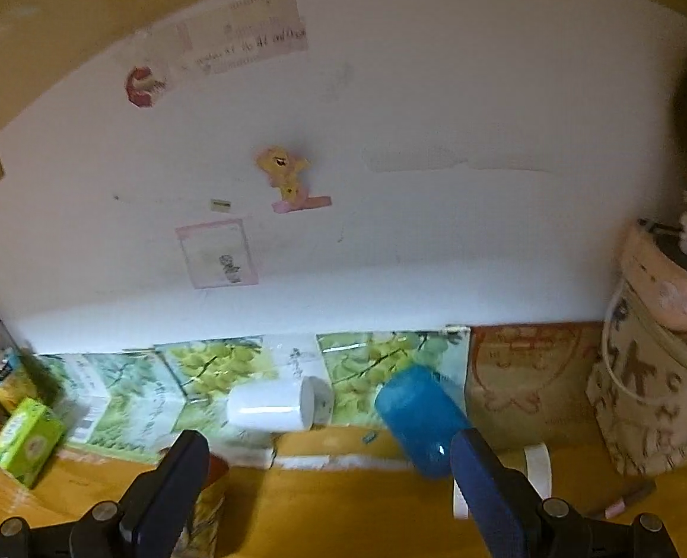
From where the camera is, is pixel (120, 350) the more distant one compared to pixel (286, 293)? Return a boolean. True
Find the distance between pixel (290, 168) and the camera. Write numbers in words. Two hundred eighty-eight millimetres
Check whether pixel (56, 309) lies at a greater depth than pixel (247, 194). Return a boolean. True
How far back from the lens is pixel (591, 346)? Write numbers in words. Three hundred forty-two millimetres
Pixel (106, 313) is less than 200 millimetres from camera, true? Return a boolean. False
